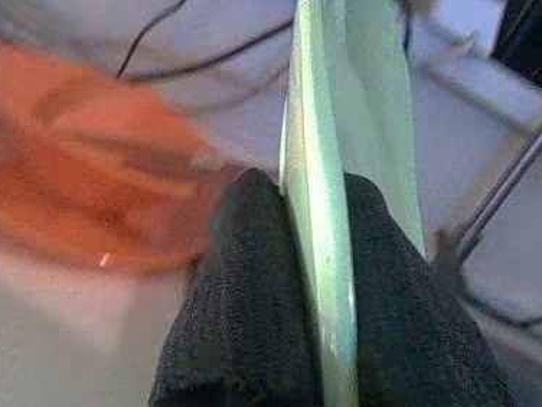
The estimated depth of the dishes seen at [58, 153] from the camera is 31.5 centimetres.
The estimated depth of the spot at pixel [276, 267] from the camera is 6.9 centimetres.
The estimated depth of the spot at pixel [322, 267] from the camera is 6.8 centimetres.
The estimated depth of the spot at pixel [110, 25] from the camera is 52.2 centimetres.
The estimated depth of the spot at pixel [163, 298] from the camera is 35.3 centimetres.
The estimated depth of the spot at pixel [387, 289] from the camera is 6.6 centimetres.
